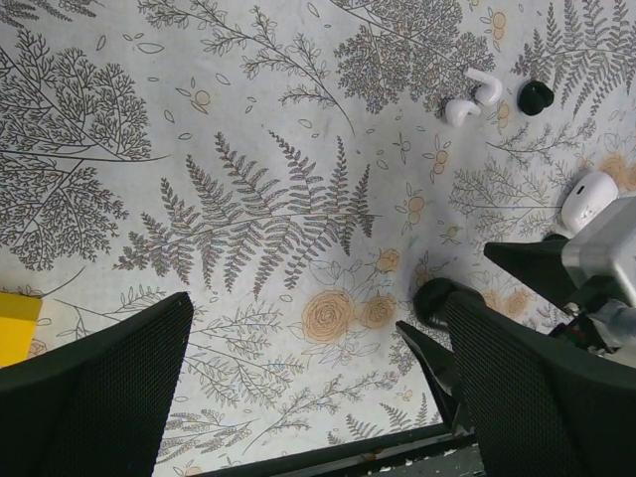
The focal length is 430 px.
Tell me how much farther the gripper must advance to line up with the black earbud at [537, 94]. 19.2 centimetres.
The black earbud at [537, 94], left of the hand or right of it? Right.
